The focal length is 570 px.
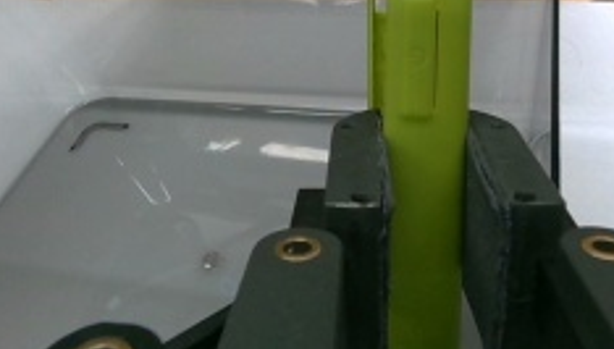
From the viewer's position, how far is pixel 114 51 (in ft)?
0.974

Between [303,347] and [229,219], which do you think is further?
[229,219]

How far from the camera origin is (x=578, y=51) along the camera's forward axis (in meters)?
0.250

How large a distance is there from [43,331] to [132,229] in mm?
47

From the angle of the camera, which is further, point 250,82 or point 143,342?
point 250,82

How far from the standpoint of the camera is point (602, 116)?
0.738 feet

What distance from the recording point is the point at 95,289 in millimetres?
228

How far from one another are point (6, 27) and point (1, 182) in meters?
0.069

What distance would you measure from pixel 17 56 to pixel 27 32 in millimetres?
12

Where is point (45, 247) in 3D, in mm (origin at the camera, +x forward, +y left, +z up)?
(247, 105, -29)

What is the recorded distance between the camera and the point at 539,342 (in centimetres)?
7.7

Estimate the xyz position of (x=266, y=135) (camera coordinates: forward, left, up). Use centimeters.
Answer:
(26.1, 1.8, 1.8)

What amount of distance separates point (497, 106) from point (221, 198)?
0.395 feet

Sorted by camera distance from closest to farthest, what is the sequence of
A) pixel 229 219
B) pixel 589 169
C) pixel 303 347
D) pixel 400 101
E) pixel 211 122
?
pixel 303 347 < pixel 400 101 < pixel 589 169 < pixel 229 219 < pixel 211 122

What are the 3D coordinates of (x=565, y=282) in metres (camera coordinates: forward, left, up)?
(0.067, -0.031, -0.013)

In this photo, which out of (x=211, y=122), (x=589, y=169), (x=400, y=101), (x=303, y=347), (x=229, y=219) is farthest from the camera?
(x=211, y=122)

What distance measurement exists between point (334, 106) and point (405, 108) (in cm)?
18.4

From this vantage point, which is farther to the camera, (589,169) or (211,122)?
(211,122)

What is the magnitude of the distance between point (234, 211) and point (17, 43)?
0.420ft

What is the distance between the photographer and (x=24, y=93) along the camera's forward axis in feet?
0.906

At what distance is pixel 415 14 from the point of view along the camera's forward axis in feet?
0.241

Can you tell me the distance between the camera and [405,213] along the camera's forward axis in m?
0.094

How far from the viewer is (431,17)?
7.3 centimetres
